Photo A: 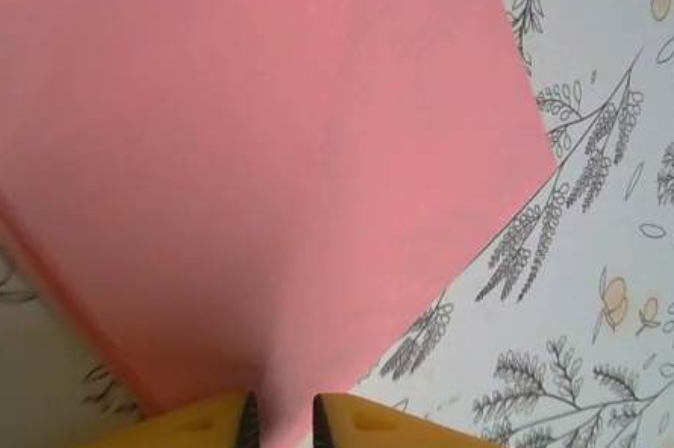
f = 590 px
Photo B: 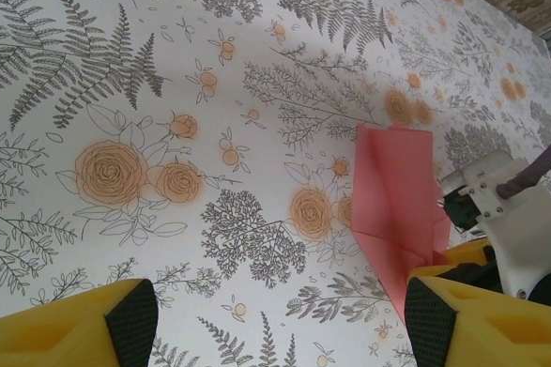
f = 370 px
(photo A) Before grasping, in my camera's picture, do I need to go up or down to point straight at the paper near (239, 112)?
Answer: Up.
